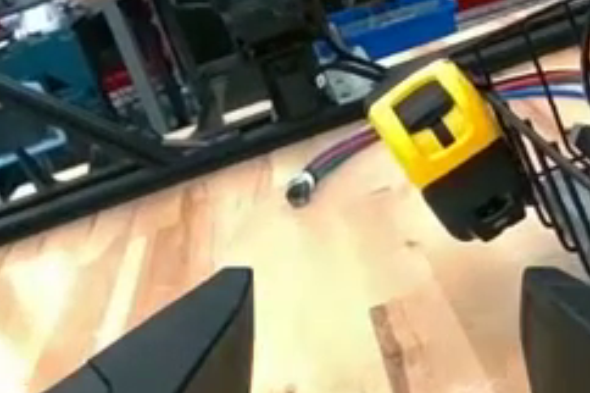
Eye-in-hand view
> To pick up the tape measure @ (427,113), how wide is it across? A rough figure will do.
approx. 5 centimetres
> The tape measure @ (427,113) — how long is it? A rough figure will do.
approx. 8 centimetres
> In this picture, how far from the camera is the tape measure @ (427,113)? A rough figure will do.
approx. 36 centimetres
